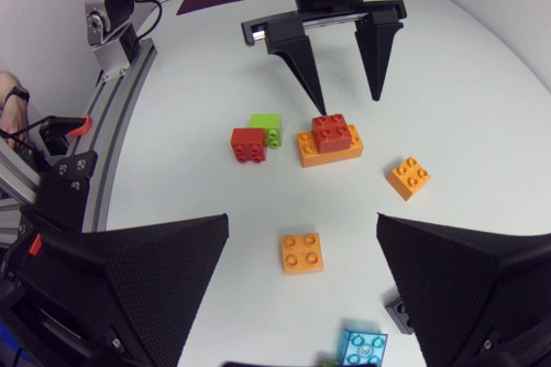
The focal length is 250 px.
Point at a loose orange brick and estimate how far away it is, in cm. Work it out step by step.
Location: (301, 251)
Opposite edges: (280, 255), (321, 251)
Size in pixels = sqrt((321 - 280)^2 + (255 - 251)^2) = 41 px
Physical size ≈ 3.2 cm
Distance from the camera = focal length * physical size / size in pixels = 250 * 3.2 / 41 = 19.5 cm
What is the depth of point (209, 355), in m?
0.149
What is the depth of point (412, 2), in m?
0.569
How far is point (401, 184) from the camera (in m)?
0.228
